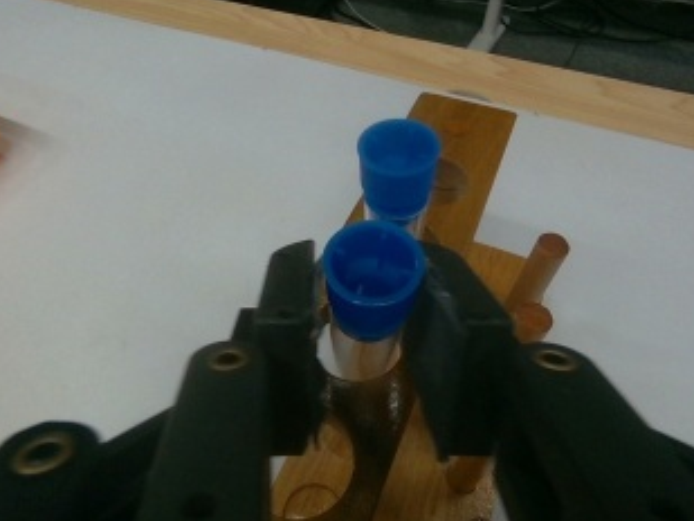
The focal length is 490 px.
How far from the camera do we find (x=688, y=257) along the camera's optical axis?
0.804 ft

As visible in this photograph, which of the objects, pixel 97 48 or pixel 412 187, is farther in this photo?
pixel 97 48

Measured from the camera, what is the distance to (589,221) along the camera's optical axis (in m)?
0.259

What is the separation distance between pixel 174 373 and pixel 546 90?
1.061 feet

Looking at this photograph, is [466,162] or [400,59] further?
[400,59]

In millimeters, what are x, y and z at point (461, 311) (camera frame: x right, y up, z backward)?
(17, -8, -76)

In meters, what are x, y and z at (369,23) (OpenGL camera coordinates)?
(0.075, 0.822, -1.690)

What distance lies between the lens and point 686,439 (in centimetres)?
19.0

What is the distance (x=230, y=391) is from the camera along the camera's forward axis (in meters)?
0.063

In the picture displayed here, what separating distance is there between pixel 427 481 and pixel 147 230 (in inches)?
7.15

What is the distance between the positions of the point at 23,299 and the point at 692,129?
414 millimetres

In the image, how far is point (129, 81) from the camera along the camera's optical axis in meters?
0.340

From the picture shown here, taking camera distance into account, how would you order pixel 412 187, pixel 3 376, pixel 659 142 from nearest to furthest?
pixel 412 187 → pixel 3 376 → pixel 659 142

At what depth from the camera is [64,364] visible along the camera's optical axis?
202 mm

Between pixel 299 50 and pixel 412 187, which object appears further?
pixel 299 50

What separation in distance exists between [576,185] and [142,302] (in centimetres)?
23.5

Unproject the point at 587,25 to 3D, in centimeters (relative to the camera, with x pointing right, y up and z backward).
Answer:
(79.0, 77.6, -165.5)

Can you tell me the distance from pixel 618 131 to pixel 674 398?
0.665 feet

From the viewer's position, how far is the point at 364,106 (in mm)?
321

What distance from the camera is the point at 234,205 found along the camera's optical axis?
263 mm

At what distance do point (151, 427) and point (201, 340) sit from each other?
0.151 m

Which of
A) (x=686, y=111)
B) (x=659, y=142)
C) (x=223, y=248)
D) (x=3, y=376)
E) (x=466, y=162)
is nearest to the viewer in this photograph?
(x=466, y=162)

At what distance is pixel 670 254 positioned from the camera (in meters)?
0.245
